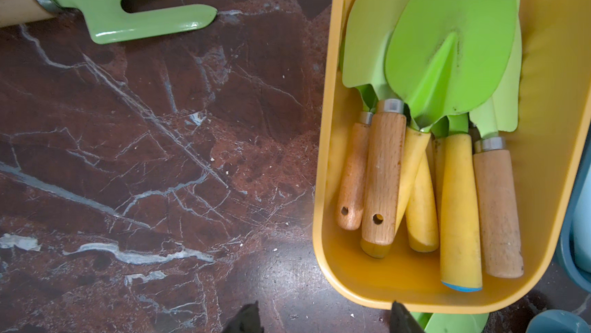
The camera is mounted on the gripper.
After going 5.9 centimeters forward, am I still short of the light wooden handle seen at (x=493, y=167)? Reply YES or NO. YES
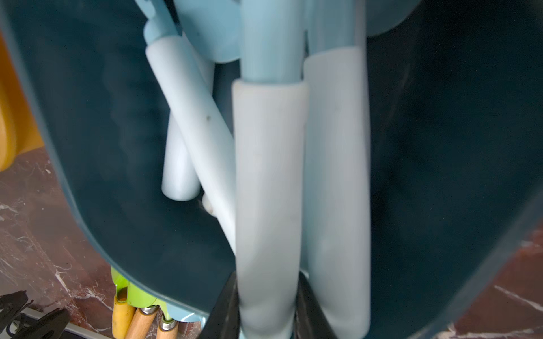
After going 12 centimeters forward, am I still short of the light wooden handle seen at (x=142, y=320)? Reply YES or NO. NO
